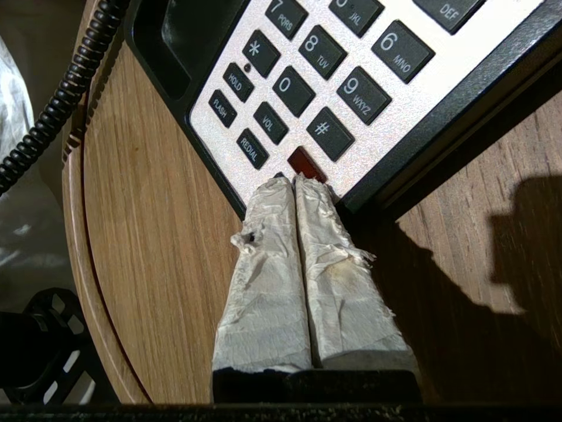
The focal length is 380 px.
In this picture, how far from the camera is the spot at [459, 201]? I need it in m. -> The depth is 0.136 m.
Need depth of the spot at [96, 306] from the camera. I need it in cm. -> Roughly 25.7 cm from the viewpoint.
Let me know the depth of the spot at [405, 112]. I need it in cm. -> About 10.8 cm from the camera.
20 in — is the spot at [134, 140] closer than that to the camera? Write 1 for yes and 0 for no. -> 1
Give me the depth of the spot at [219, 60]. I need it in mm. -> Approximately 150 mm.
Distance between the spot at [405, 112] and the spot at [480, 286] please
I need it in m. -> Best guess: 0.069 m.
